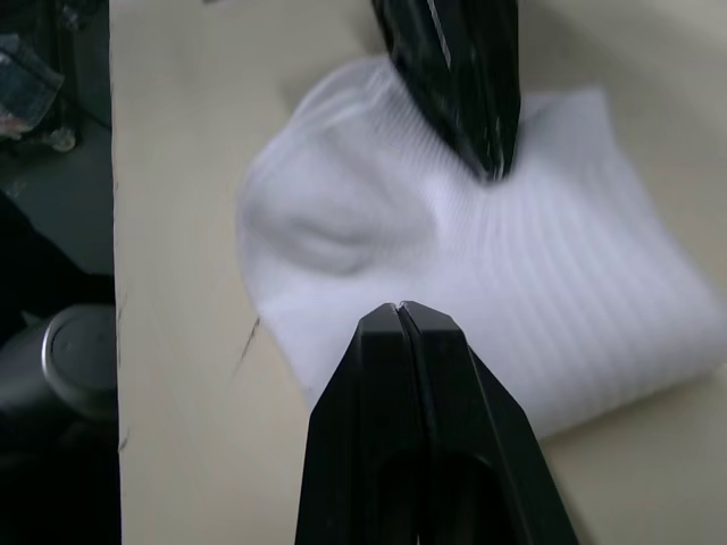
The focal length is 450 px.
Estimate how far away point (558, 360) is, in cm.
8.7
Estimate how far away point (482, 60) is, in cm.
10.3
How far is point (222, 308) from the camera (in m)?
0.127
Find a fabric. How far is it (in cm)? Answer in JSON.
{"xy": [553, 263], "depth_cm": 10.0}
